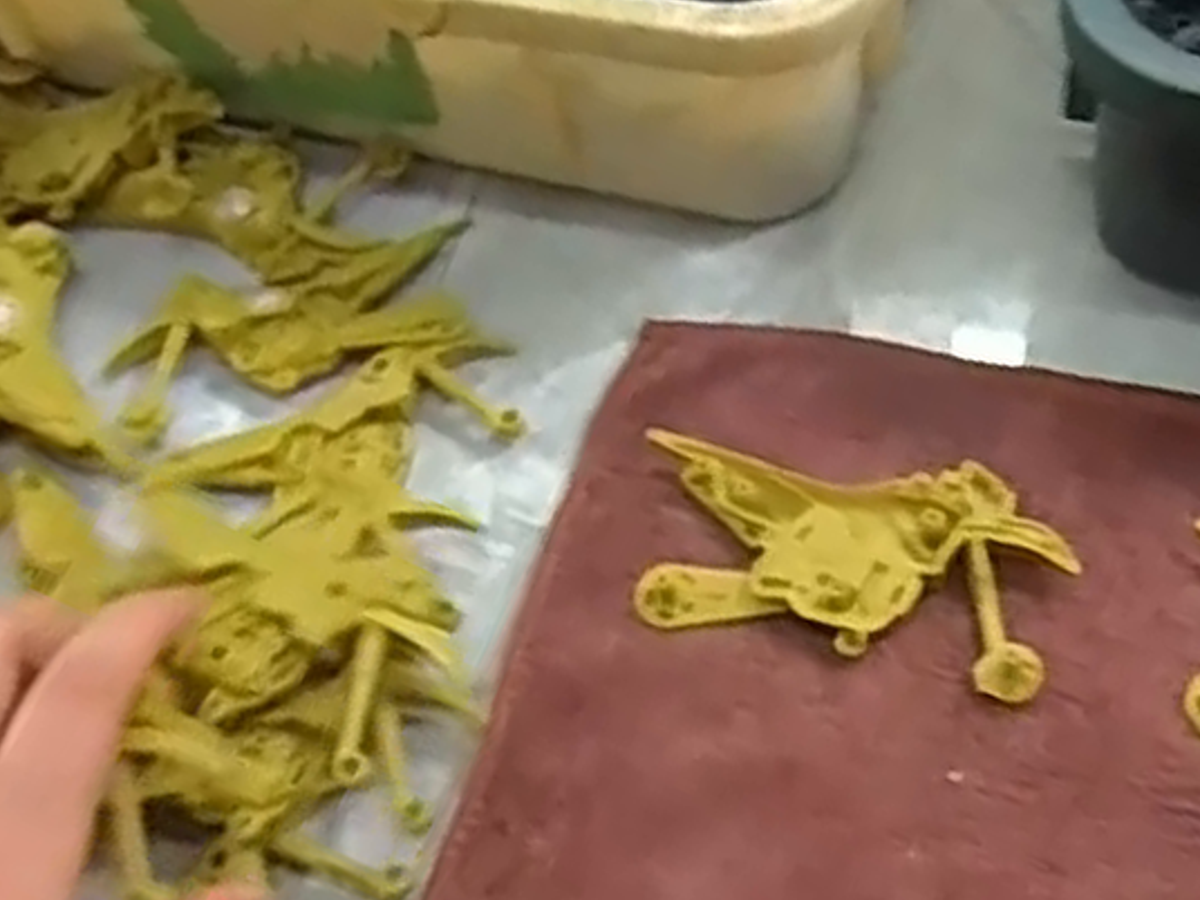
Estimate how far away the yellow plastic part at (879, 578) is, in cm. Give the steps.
Opposite edges: (673, 471), (1079, 561)
Actual span ≈ 10.2 cm
Span in the image = sqrt((1079 - 673)^2 + (561 - 471)^2) = 416 px
Focal length ≈ 1610 px
Distance = focal length * actual span / span in the image = 1610 * 10.2 / 416 = 39.5 cm
